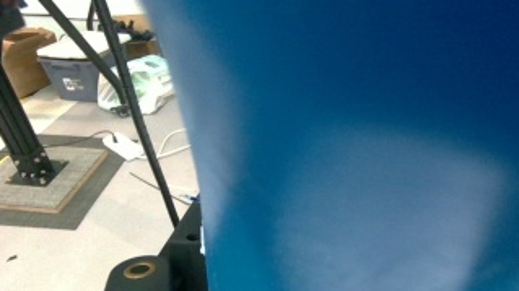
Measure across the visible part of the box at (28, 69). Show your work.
Physical size ≈ 42.5 cm
Edges: (28, 28), (28, 95)
Size in pixels = 95 - 28 = 67 px
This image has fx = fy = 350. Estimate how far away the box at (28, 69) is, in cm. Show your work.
Distance = focal length · physical size / size in pixels = 350 · 42.5 / 67 = 222.0 cm
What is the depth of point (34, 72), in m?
2.173
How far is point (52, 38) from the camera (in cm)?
223.6
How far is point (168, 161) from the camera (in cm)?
161.6
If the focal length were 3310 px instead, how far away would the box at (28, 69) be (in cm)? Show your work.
Distance = focal length · physical size / size in pixels = 3310 · 42.5 / 67 = 2099.6 cm
